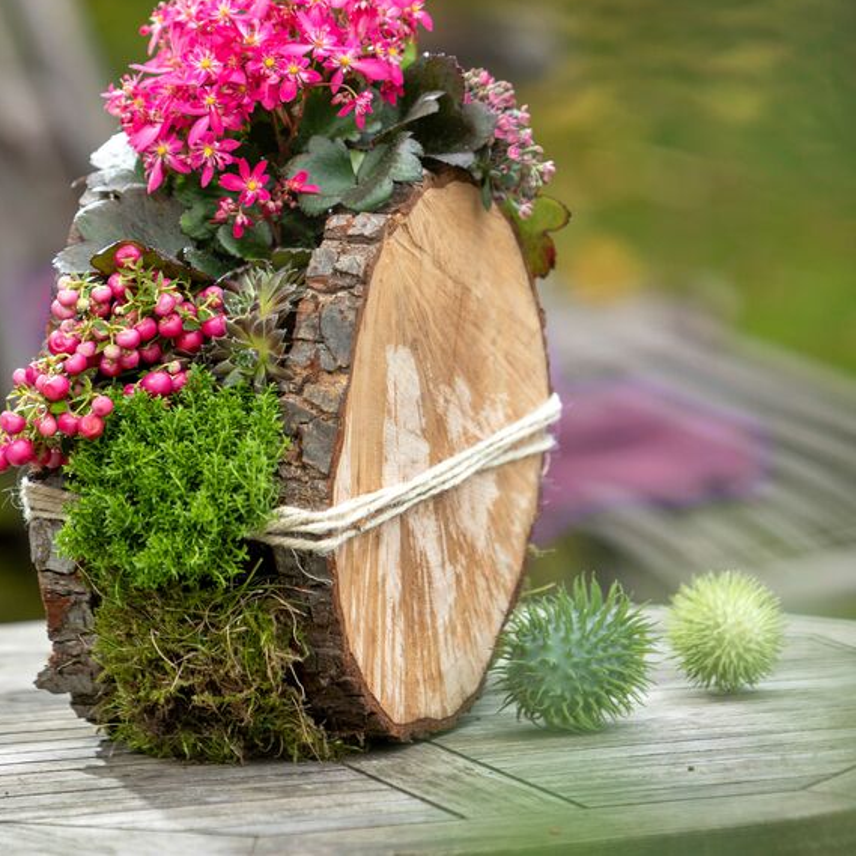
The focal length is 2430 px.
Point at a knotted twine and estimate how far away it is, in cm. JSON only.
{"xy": [372, 503], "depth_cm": 97.2}
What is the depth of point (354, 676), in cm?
96.8
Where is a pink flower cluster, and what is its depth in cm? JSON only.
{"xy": [267, 38], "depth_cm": 99.0}
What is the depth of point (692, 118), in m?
0.499
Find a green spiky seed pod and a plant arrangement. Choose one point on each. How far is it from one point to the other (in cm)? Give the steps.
Green spiky seed pod: pixel (575, 656), depth ≈ 101.5 cm
Plant arrangement: pixel (226, 298), depth ≈ 99.1 cm
Gap in the image plane ≈ 20.9 cm
Depth gap = 101.5 - 99.1 = 2.4 cm
Distance = √(gap in the image plane² + depth gap²) = √(20.9² + 2.4²) = 21.0 cm
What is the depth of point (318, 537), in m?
0.951
